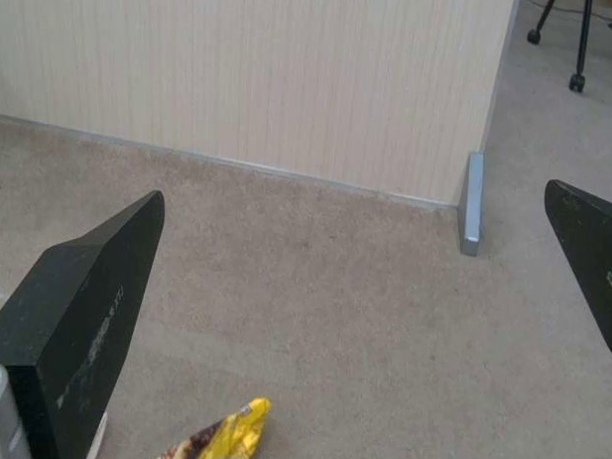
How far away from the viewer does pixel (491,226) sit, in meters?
1.068
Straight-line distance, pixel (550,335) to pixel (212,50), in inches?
30.7
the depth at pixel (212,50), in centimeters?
101.6
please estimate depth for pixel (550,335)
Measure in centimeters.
84.4
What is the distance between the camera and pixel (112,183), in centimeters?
100.9
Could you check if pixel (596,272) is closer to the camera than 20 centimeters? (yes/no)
Yes
